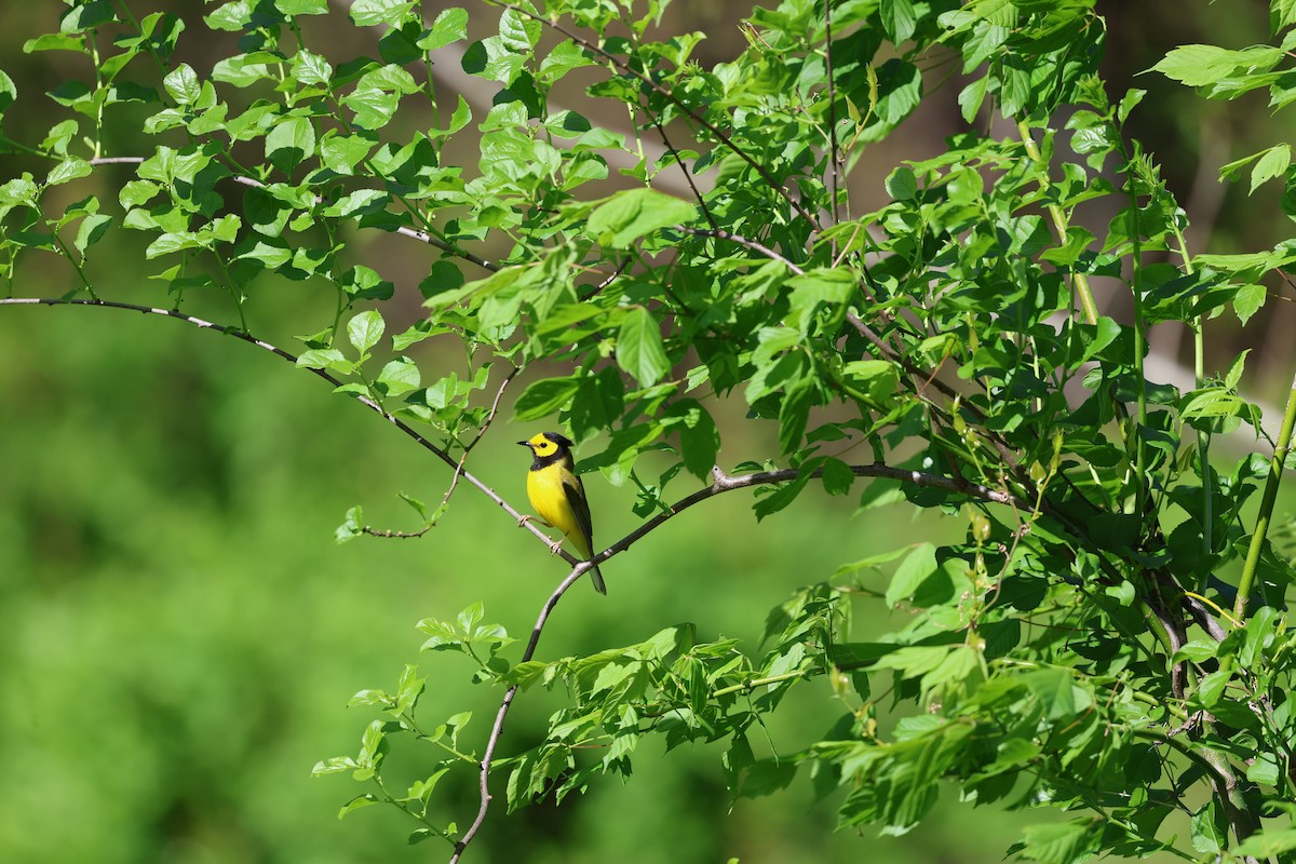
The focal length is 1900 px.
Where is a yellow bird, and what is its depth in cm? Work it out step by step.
Position in the image: (562, 495)
Endpoints: (537, 434), (601, 593)
Span in the image = sqrt((601 - 537)^2 + (593 - 434)^2) = 171 px
True span: about 13.0 cm
Depth = focal length * true span / span in the image = 1900 * 13.0 / 171 = 144.4 cm
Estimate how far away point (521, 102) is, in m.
0.775
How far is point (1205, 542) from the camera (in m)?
0.747
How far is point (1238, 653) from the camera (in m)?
0.705
